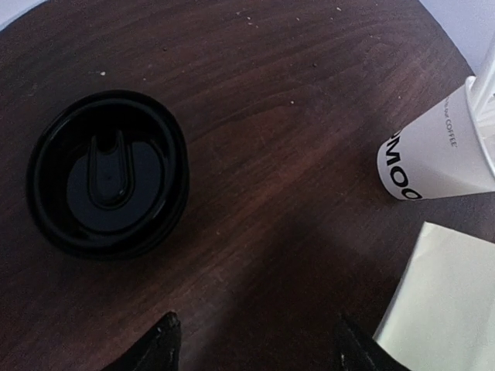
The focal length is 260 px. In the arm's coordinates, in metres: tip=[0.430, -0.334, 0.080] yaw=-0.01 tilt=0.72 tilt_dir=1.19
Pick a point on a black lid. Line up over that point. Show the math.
Black lid: at (109, 171)
Going straight down, the gripper lands at: (224, 299)
Error right in the image ≈ -0.071 m
Error up in the image ≈ 0.070 m
Image right, in the arm's axes = (cos(yaw), sin(yaw)) = (cos(-0.01), sin(-0.01)) = (1.000, -0.010)
Image up, in the arm's axes = (-sin(yaw), cos(yaw)) = (0.010, 1.000)
Move = error right × image right + error up × image up = -0.071 × (1.000, -0.010) + 0.070 × (0.010, 1.000) = (-0.070, 0.071) m
Goal = tip + move = (0.430, -0.334) + (-0.070, 0.071) = (0.360, -0.263) m
Distance to move = √((-0.070)² + 0.071²) = 0.100 m
Lined up before the move (within 0.02 m)? 0.100 ≥ 0.02, so no
